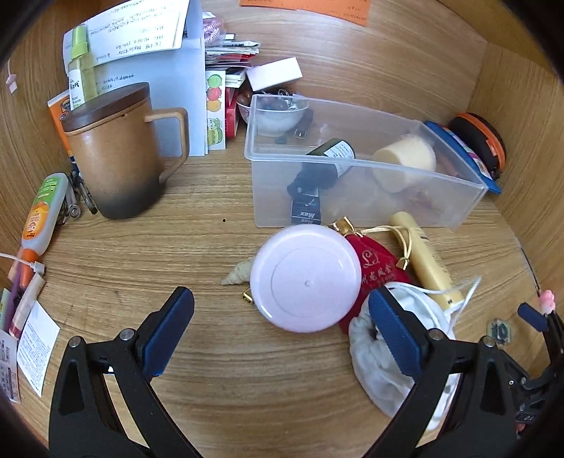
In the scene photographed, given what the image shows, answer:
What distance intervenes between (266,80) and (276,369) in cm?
31.4

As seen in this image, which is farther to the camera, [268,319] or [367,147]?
[367,147]

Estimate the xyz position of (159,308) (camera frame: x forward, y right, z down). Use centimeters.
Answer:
(12.8, -8.7, 5.7)

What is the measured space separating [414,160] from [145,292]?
11.32 inches

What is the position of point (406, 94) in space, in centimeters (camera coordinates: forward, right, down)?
(31.9, 25.1, -26.9)

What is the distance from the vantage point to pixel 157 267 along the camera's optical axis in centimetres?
14.9

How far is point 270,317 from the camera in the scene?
109 mm

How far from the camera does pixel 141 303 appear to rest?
5.01 inches

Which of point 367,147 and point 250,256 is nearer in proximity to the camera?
point 250,256

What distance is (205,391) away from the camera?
0.097 meters

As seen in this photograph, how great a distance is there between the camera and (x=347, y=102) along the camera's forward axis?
339 mm

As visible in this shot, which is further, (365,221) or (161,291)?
(365,221)

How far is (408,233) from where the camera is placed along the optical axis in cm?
15.8

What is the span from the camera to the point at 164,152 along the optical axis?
0.247 meters

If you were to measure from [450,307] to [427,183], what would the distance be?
0.341 feet

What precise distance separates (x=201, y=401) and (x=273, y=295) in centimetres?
8.3

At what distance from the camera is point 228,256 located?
16.5cm
